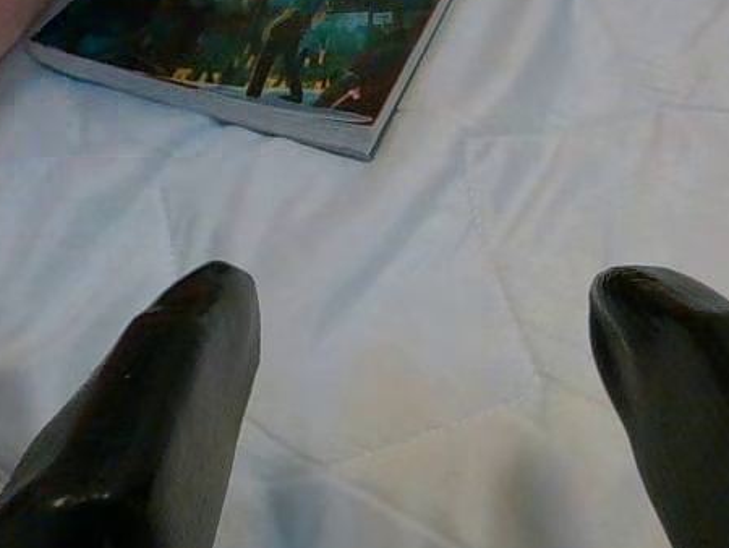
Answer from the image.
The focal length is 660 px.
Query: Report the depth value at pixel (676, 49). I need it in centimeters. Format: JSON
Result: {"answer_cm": 26.1}
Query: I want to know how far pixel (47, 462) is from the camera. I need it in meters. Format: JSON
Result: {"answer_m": 0.063}
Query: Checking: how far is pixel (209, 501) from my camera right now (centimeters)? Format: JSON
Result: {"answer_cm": 8.1}
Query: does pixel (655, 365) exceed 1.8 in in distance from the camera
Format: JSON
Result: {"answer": true}
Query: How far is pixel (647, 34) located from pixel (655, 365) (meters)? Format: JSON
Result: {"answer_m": 0.229}
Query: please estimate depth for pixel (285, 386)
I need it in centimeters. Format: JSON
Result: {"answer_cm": 19.3}
